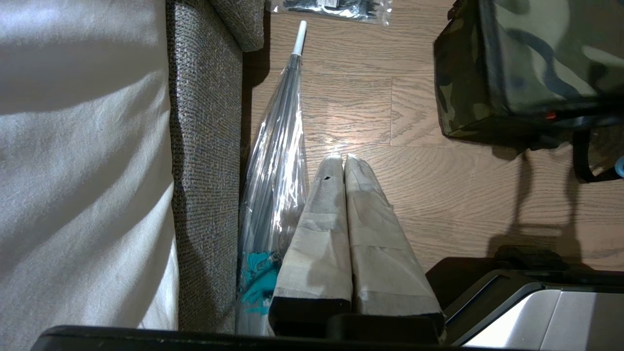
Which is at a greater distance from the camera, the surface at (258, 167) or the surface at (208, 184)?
surface at (258, 167)

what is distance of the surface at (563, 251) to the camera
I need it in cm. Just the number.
58.5

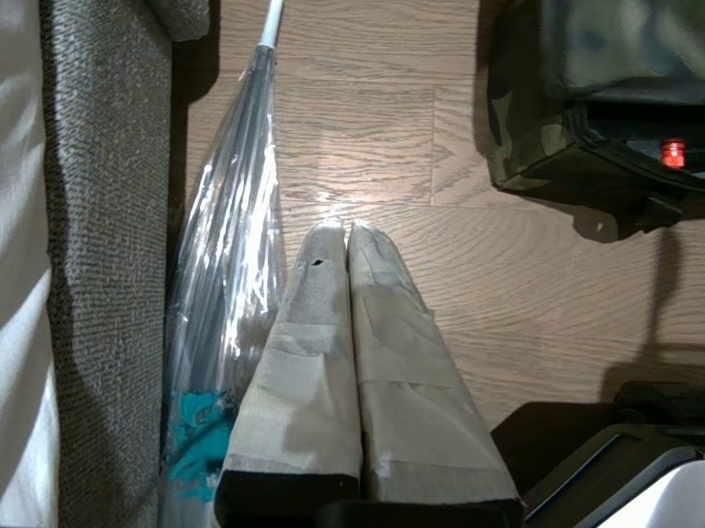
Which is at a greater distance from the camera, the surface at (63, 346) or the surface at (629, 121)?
surface at (629, 121)

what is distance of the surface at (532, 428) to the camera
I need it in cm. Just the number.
61.8

